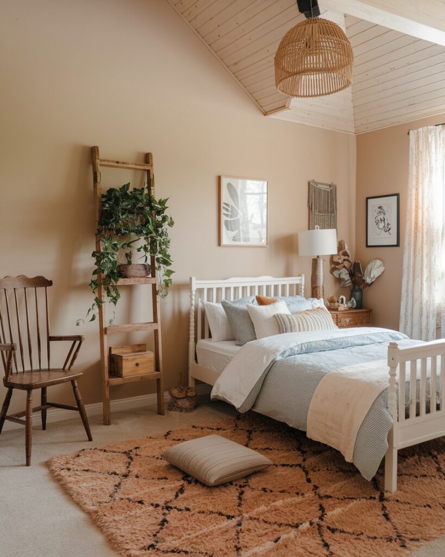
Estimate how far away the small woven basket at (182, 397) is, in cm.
407.0
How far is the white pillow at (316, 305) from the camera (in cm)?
457.8
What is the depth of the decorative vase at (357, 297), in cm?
545.7
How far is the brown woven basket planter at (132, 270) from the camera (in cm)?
382.6
